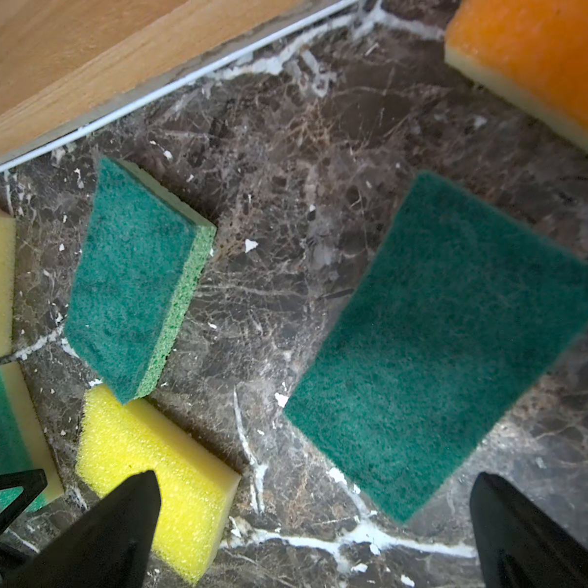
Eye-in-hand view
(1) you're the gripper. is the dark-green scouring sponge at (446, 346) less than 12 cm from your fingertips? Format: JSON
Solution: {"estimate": true}
